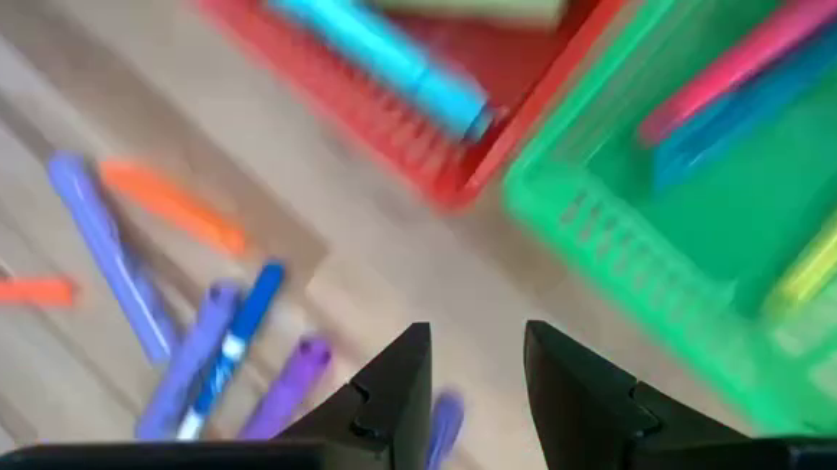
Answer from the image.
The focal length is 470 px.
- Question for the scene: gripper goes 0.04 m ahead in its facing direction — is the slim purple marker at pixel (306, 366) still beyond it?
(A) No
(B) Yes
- (B) Yes
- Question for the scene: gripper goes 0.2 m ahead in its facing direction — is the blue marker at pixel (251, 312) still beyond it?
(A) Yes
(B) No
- (B) No
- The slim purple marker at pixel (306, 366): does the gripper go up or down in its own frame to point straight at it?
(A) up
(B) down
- (B) down
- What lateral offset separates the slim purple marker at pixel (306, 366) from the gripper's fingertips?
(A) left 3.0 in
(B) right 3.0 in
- (A) left 3.0 in
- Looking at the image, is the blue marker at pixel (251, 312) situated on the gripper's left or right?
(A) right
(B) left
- (B) left
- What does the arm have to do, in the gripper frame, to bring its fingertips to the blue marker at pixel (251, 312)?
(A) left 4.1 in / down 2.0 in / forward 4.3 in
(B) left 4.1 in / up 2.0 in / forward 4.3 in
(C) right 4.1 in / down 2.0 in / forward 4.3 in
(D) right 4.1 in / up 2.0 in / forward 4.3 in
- (A) left 4.1 in / down 2.0 in / forward 4.3 in
